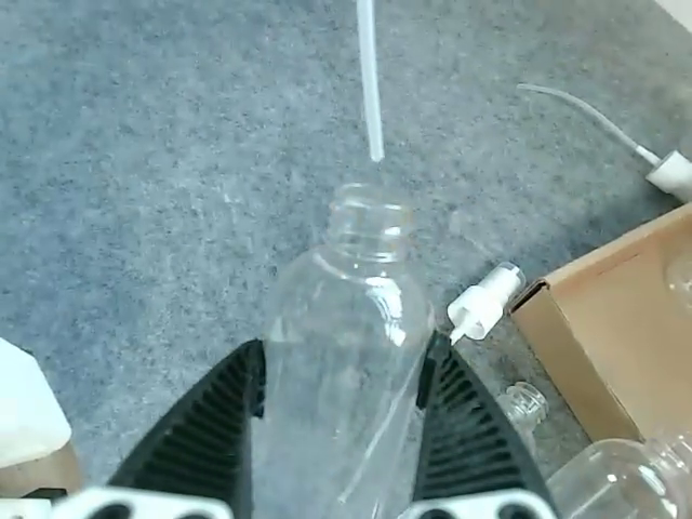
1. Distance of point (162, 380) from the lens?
22.5 cm
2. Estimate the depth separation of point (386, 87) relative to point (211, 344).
8.9 cm
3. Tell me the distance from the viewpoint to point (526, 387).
24.5 cm
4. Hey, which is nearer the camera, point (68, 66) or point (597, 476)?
Point (597, 476)
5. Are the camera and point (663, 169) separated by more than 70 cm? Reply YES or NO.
NO
